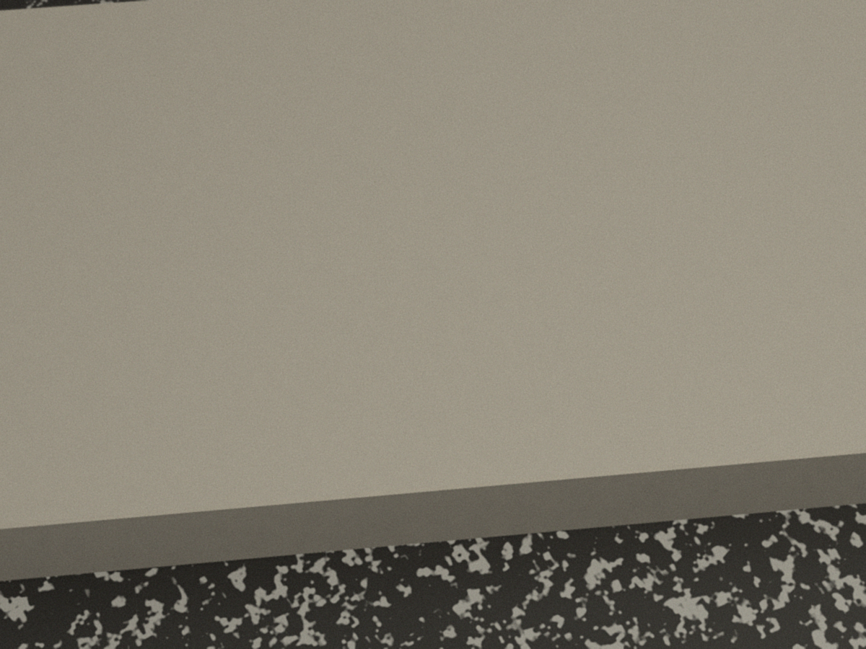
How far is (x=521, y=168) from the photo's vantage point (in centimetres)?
38.4

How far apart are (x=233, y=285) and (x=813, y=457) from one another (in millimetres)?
142

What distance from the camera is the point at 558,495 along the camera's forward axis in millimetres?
348

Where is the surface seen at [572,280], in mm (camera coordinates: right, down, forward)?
(34, -11, 367)

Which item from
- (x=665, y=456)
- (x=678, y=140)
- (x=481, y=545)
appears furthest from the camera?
(x=678, y=140)

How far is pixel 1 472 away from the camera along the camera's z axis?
340mm

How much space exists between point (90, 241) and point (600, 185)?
0.13m

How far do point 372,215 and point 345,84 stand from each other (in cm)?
4.3

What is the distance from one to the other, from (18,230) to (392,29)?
0.370 ft

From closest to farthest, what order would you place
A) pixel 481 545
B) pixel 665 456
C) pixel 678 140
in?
pixel 665 456 → pixel 481 545 → pixel 678 140

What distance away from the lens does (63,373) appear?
35.3cm

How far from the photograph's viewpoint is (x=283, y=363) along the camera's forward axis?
1.164 ft

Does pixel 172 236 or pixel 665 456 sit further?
pixel 172 236

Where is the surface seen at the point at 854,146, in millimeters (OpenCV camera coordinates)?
(108, -46, 389)

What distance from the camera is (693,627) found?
355 millimetres

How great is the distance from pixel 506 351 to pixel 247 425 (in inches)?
2.49

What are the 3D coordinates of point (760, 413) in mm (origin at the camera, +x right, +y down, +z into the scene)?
(75, 21, 349)

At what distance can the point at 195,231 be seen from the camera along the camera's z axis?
374 millimetres

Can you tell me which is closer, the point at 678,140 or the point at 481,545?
the point at 481,545

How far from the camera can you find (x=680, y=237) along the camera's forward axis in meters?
0.37

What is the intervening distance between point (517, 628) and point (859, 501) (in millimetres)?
90

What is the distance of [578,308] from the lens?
0.36 metres
